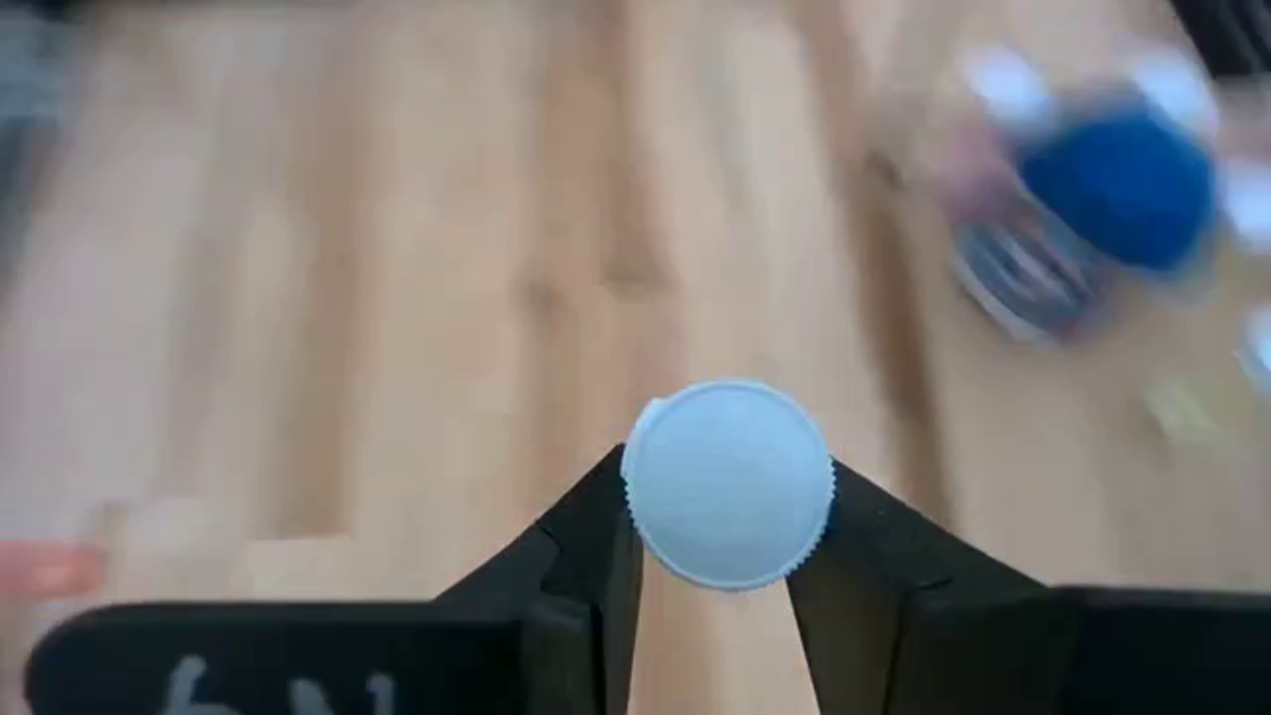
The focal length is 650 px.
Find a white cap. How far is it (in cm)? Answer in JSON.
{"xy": [725, 457], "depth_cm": 8.5}
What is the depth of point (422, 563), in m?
0.32
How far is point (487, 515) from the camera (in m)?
0.33
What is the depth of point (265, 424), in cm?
35.9
